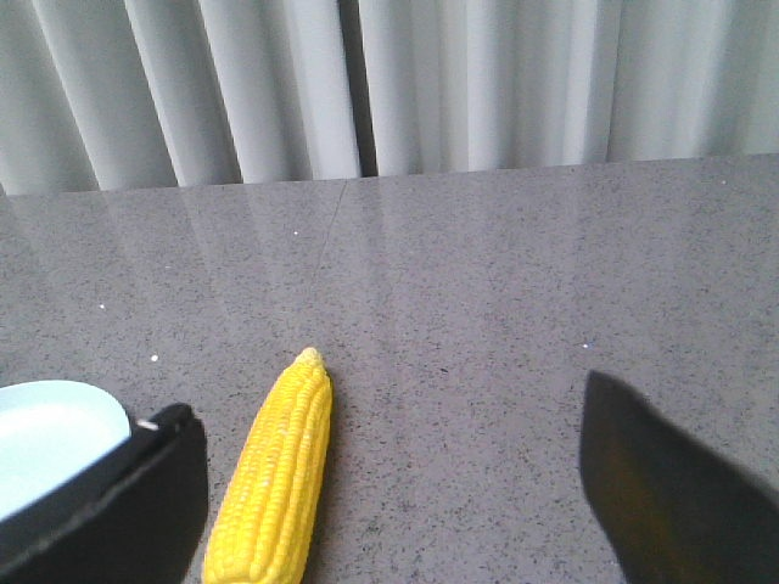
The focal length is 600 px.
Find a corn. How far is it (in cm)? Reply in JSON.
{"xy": [261, 535], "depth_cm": 28.5}
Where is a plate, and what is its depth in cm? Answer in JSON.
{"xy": [57, 425], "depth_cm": 42.2}
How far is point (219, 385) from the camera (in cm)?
45.0
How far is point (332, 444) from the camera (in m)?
0.391
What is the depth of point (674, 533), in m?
0.084
